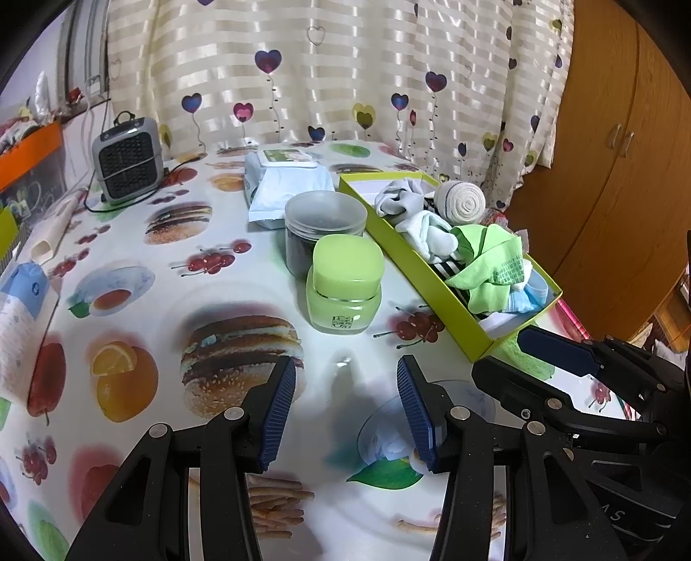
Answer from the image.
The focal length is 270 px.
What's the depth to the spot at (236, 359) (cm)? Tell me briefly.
It's 17.7 cm away.
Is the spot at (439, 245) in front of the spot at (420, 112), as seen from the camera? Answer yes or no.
yes
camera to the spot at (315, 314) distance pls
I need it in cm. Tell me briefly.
Estimated at 18.4 cm.
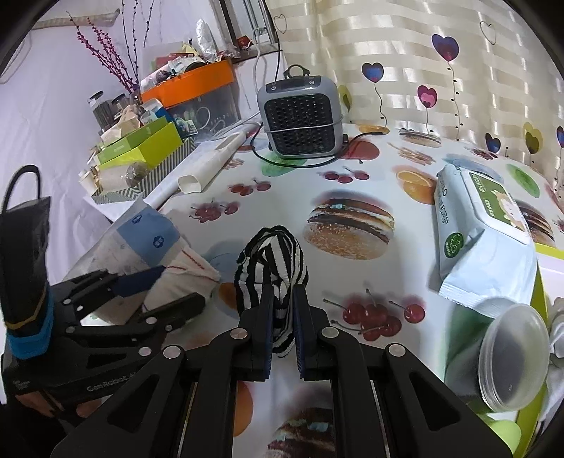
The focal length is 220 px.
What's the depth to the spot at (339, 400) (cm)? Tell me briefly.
It's 4.5 cm away.
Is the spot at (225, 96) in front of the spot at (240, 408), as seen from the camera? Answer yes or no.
no
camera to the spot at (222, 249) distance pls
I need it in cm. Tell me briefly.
Estimated at 23.9 cm.
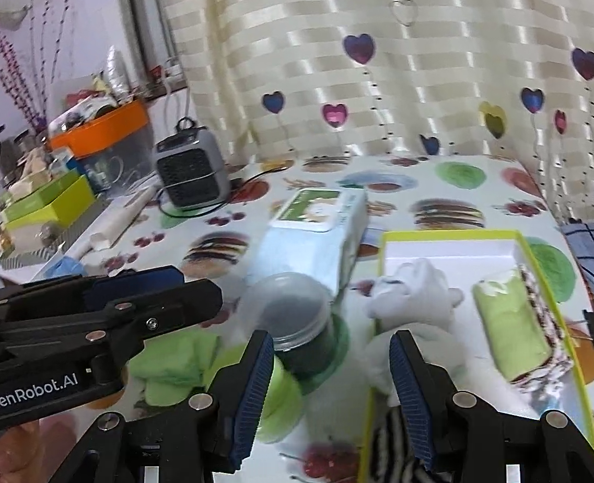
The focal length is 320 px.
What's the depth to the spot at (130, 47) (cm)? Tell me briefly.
It's 67.2 cm away.
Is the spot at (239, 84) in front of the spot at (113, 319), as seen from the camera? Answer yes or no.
no
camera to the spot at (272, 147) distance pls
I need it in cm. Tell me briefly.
Estimated at 67.1 cm.
